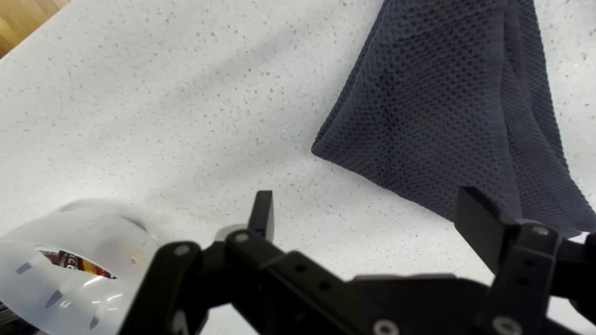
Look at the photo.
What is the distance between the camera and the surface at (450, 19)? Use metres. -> About 0.209 metres.
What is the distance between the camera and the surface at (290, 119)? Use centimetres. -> Its depth is about 29.9 centimetres.
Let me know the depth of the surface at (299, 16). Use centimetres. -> Roughly 24.9 centimetres from the viewpoint.
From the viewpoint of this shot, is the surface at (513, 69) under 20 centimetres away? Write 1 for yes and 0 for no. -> 0
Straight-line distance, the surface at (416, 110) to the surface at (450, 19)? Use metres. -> They're about 0.062 metres apart.
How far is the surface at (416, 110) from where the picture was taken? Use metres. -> 0.245 metres.
